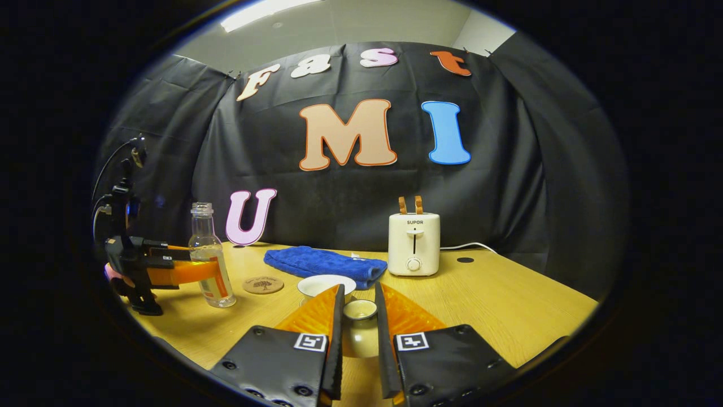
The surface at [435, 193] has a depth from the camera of 620 millimeters.
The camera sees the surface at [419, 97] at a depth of 610 millimeters.
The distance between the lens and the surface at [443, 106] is 588 millimeters.
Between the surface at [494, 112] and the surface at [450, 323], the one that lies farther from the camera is the surface at [494, 112].
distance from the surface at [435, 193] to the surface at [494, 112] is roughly 508 millimeters
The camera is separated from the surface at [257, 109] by 759 millimeters.
